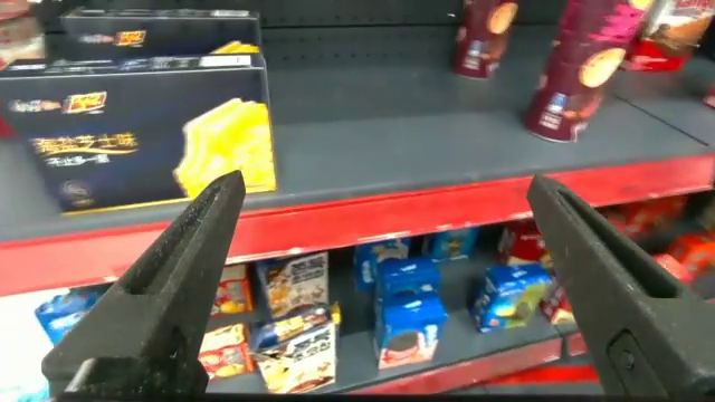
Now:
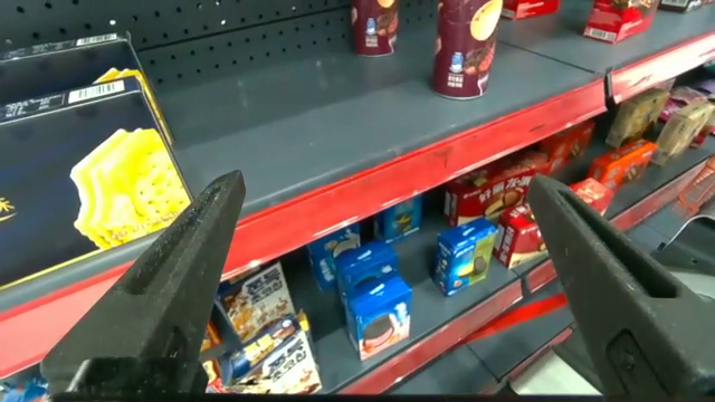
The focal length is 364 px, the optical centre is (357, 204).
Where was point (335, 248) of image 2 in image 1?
[381, 253]
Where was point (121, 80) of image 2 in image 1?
[248, 55]
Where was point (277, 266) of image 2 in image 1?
[324, 255]
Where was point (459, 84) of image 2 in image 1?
[554, 125]
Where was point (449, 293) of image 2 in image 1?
[483, 329]
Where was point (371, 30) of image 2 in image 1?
[474, 52]
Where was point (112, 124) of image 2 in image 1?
[230, 92]
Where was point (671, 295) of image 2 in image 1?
on the gripper
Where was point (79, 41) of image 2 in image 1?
[217, 12]
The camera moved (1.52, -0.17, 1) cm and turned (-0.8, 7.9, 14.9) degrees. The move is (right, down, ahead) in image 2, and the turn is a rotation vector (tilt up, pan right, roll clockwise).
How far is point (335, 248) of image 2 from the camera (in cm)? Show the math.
Match in image 1: (381, 253)
Lens distortion: small
Without the rotation = (381, 253) rotated by (0.8, -7.9, -14.9) degrees = (342, 246)
Shift in x = 342 − 335 = 7 px, too small to triangulate
Depth ≈ 67.2 cm
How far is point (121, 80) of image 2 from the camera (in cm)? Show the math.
Match in image 1: (248, 55)
Lens distortion: small
Without the rotation = (248, 55) rotated by (0.8, -7.9, -14.9) degrees = (152, 82)
Shift in x = 152 − 121 = 31 px
Pixels from centre = 152 − 357 = -205 px
Depth = (focal length × move right − pixels from centre × move ahead) / shift = (364 × 1.52 − (-205) × 1) / 31 = (553.28 − (-205)) / 31 = 758.28 / 31 = 24.5 cm
